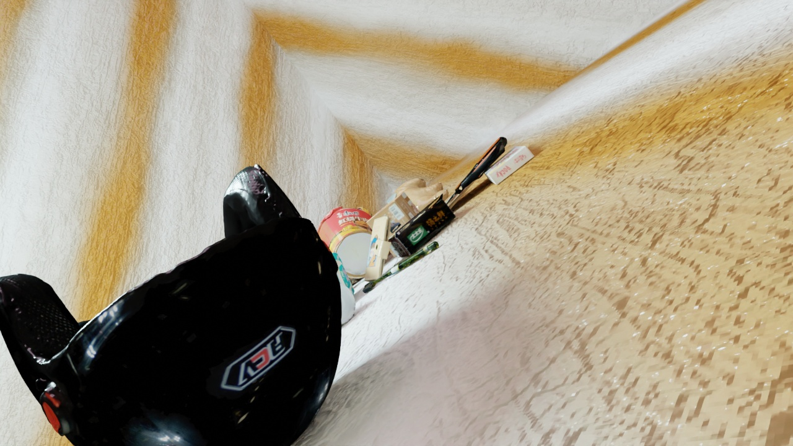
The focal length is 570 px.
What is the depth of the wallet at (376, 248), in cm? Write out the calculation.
Edge pixels: (384, 215), (374, 280)
Physical span ≈ 11.5 cm
Span in pixels = sqrt((384 - 374)^2 + (280 - 215)^2) = 66 px
Distance = focal length * physical span / span in pixels = 570 * 11.5 / 66 = 99.3 cm
